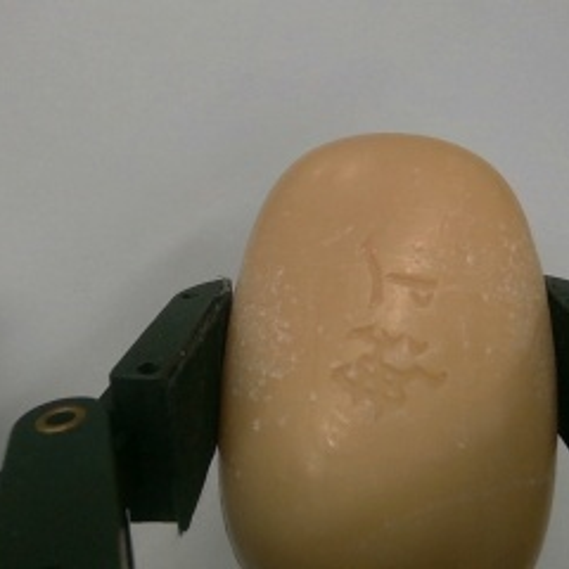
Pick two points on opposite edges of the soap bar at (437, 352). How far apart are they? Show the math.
Physical span ≈ 5.2 cm
Opposite edges: (226, 352), (551, 352)
Span in pixels = 551 − 226 = 325 px
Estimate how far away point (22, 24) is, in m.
0.24
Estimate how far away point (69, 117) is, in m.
0.21
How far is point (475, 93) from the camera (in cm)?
21.6
